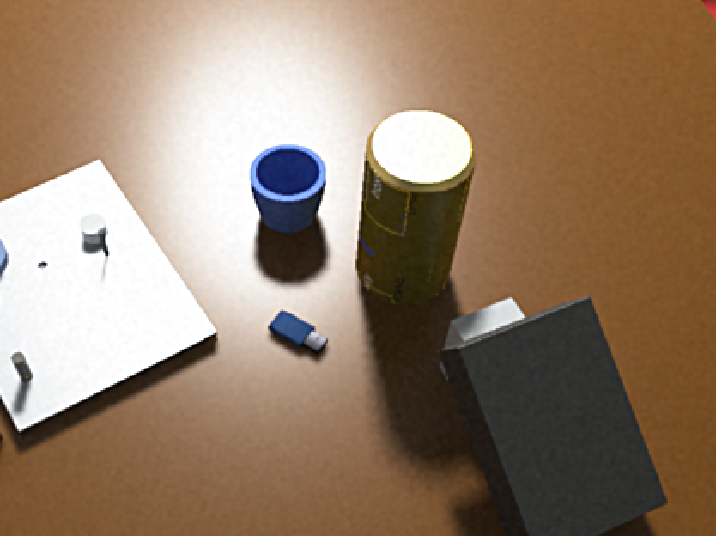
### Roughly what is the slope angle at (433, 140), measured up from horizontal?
0 degrees

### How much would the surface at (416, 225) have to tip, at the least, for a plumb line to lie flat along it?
0 degrees

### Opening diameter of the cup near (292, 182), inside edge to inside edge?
4.5 centimeters

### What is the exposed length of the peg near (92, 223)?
1.2 centimeters

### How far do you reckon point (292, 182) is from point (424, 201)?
16.4 centimeters

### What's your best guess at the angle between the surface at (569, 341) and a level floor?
30 degrees

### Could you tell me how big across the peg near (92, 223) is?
1.9 centimeters

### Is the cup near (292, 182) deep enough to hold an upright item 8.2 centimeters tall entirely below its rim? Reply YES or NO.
NO

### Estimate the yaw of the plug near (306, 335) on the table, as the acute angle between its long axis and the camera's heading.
62 degrees

